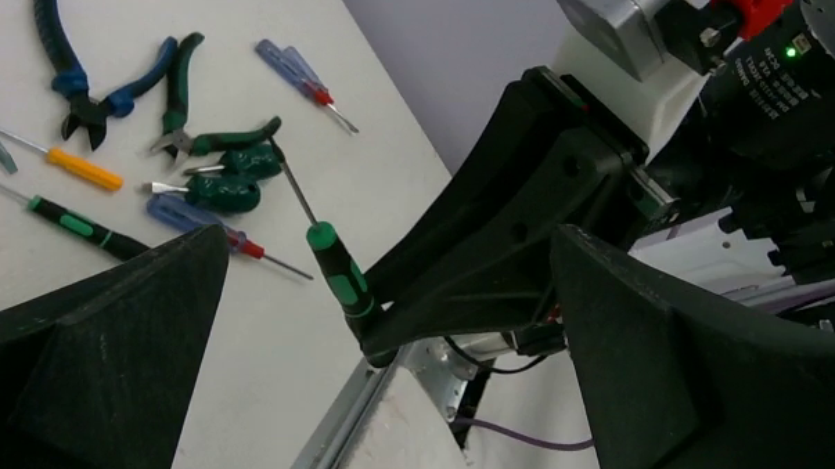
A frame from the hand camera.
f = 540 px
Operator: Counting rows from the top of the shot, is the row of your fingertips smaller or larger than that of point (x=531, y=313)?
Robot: Smaller.
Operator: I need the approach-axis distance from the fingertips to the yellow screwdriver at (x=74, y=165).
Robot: 0.157m.
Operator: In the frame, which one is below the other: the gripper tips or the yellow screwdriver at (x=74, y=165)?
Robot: The gripper tips.
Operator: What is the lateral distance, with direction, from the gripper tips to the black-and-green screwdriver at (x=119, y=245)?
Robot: Left 0.191m.
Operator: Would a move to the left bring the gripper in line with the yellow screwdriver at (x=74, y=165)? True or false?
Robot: True.
